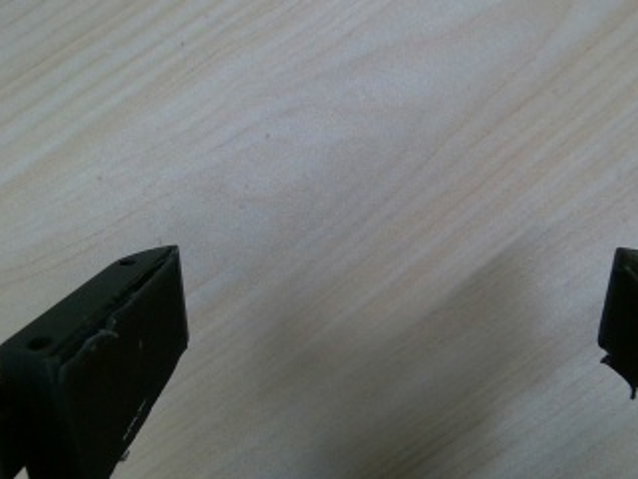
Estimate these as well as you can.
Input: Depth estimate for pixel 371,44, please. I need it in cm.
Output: About 12.9 cm
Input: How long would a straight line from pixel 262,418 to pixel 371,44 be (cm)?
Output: About 11.4 cm
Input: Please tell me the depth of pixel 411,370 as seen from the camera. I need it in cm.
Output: About 11.9 cm
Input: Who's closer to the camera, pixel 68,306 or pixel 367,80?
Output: Pixel 68,306
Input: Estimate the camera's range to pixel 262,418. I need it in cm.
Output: About 12.4 cm
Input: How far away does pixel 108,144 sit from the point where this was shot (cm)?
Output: About 13.8 cm
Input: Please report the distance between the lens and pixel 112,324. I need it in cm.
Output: About 6.8 cm
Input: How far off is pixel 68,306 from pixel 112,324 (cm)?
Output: About 0.8 cm
